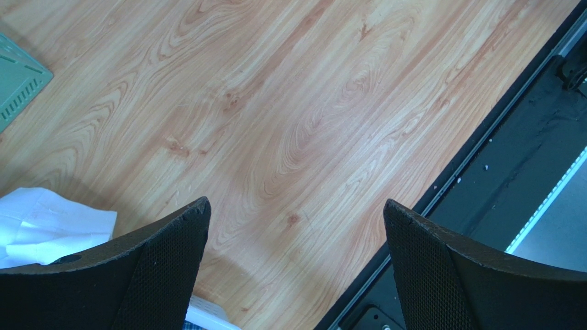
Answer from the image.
Operator: Could you check if the basket at pixel (18, 80) is closer to the camera than 60 cm?
Robot: yes
Operator: Where along the depth axis is point (297, 252), counting from the camera?
Robot: The estimated depth of point (297, 252) from the camera is 38.8 cm.
Operator: the depth at point (527, 124)?
Robot: The scene depth at point (527, 124) is 41.3 cm.
Operator: How far does point (482, 26) lie from the point of view of this shot?
Robot: The camera is separated from point (482, 26) by 40.5 cm.
Operator: In this picture, how far from the camera is point (34, 257)?
Robot: Looking through the camera, point (34, 257) is about 24.6 cm away.
Operator: I want to know how far point (333, 124) is from the camera.
Robot: The range from the camera to point (333, 124) is 38.8 cm.
Operator: What's the depth to point (257, 197)?
Robot: The camera sees point (257, 197) at a depth of 38.0 cm.
Operator: distance from camera to point (239, 282)?
Robot: The estimated depth of point (239, 282) from the camera is 38.1 cm.
